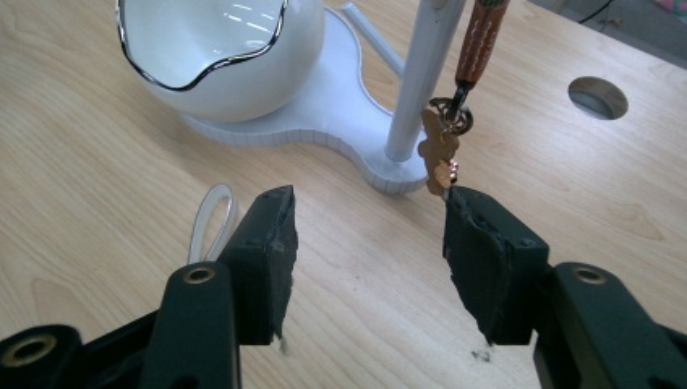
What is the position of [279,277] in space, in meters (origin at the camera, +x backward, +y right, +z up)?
(-0.080, -0.014, -0.019)

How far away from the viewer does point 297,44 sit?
20.7 cm

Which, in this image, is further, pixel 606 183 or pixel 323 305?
pixel 606 183

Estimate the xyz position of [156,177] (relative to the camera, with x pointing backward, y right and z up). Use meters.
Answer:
(-0.258, -0.137, 0.012)

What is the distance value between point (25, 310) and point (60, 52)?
9.03 inches

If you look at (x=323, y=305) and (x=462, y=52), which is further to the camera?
(x=323, y=305)

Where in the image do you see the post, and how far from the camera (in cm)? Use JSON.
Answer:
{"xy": [422, 73], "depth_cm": 18.2}

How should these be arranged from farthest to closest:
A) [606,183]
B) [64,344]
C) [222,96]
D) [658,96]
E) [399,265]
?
[658,96] > [606,183] > [399,265] > [222,96] > [64,344]

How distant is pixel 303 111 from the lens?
0.27 m

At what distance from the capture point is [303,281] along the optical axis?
0.740ft

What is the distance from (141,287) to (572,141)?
33.3cm

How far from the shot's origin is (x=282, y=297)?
84 millimetres

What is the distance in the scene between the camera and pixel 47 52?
31.3cm

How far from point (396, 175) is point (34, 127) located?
284mm

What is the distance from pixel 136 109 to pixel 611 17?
5.581ft

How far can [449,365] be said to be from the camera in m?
0.20

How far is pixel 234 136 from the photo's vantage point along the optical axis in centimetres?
26.4

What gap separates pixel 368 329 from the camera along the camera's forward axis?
213mm

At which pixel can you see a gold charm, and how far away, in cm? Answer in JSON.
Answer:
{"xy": [441, 149], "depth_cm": 19.8}
